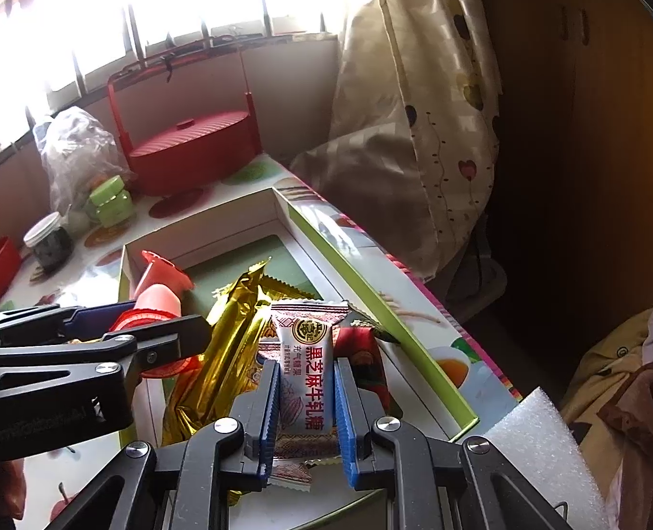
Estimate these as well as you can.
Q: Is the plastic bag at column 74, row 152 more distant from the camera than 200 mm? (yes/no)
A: yes
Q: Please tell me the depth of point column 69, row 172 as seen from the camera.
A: 314 mm
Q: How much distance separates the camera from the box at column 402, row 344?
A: 139 mm
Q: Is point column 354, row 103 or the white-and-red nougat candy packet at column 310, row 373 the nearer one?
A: the white-and-red nougat candy packet at column 310, row 373
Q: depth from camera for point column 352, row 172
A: 566 mm
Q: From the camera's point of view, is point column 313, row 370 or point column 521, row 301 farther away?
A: point column 521, row 301
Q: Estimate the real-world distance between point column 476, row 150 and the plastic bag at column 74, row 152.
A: 698 mm
